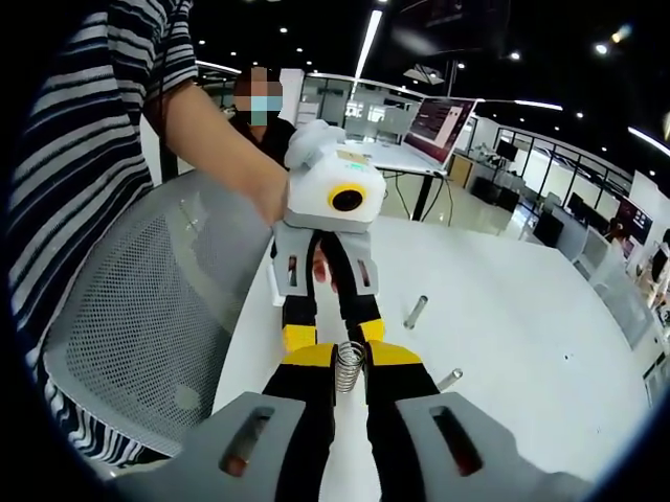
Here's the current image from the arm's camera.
Estimate the distance from the camera to the point at (x=525, y=166). Use m. Answer in a sentence.
In this image, the depth of the point at (x=525, y=166) is roughly 3.86 m.
I want to know how far the point at (x=506, y=247) is from the camera. Use m. Answer in a sentence.
Along the camera's viewing axis, the point at (x=506, y=247) is 0.59 m out.
depth check: the point at (x=443, y=221) vs the point at (x=156, y=305), which is farther
Answer in a sentence.
Comparing how far the point at (x=443, y=221) and the point at (x=156, y=305) are from the camera, the farther is the point at (x=443, y=221).
